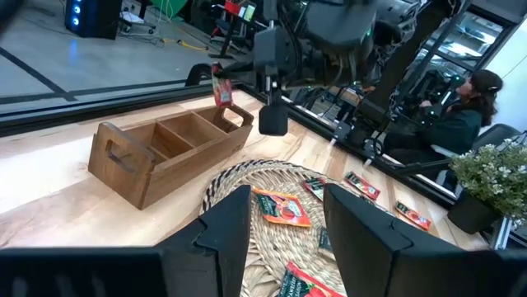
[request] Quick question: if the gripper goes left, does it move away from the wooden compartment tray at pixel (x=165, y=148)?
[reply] Nope.
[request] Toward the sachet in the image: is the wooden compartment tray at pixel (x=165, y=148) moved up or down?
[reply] Up.
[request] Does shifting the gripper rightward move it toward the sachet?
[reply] Nope.
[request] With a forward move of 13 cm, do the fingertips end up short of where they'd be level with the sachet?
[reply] Yep.
